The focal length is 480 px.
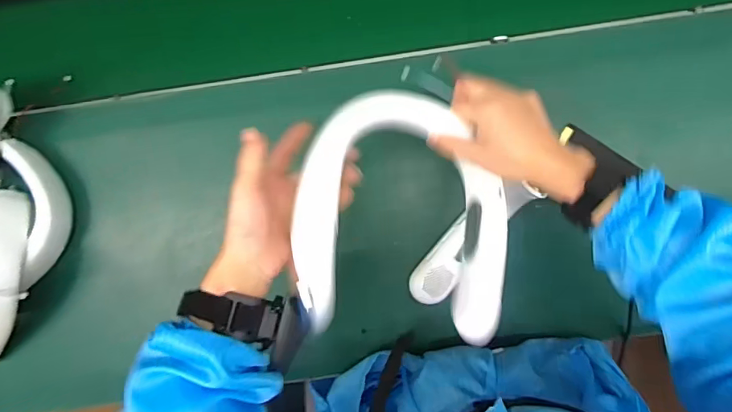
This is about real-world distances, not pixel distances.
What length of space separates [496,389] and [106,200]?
0.534m

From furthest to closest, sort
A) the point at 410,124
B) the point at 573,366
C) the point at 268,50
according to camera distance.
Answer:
the point at 268,50, the point at 573,366, the point at 410,124

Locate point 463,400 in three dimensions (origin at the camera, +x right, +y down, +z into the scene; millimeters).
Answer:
(94, 186, 447)

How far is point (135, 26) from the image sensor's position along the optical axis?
0.645 metres

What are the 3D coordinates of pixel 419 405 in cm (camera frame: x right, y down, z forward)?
(5.4, 19.7, 46.4)

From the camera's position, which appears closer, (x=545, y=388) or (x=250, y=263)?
(x=250, y=263)

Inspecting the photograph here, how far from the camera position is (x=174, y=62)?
694 millimetres

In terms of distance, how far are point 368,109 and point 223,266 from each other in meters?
0.177

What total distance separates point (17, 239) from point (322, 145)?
0.434 metres

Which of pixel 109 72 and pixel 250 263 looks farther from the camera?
pixel 109 72

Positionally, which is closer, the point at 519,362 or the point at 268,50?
the point at 519,362

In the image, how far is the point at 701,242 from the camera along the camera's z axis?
335 mm

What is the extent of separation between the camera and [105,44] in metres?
0.627

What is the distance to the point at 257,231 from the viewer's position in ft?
1.298

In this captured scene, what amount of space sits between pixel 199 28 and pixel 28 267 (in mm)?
385

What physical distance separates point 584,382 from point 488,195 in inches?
8.66

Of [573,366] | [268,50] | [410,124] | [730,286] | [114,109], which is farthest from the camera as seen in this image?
[268,50]

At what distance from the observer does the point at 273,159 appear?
17.10 inches

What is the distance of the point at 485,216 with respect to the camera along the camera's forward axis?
1.416ft

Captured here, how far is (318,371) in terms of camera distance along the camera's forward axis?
2.029 feet

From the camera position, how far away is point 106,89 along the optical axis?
644mm

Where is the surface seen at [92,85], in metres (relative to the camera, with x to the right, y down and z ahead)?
(-0.348, -0.153, 0.638)

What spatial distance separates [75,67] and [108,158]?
118 millimetres
